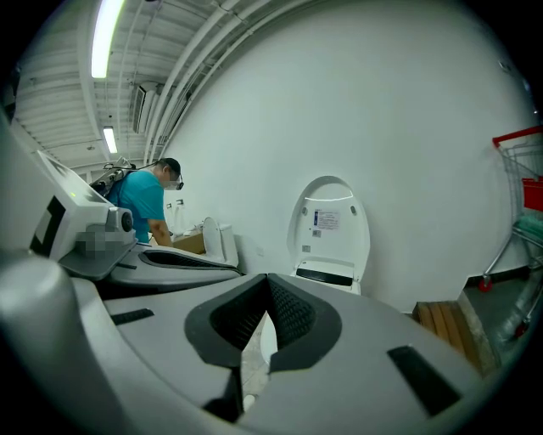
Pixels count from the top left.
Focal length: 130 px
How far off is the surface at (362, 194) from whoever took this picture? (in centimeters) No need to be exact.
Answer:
61 centimeters
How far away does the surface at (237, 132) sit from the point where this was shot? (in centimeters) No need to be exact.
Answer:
112 centimeters
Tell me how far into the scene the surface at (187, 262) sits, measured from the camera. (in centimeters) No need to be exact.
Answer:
12 centimeters
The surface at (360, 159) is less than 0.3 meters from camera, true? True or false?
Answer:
False
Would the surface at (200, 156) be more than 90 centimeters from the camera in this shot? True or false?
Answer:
True
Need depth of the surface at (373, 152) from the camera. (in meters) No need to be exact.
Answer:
0.54 meters
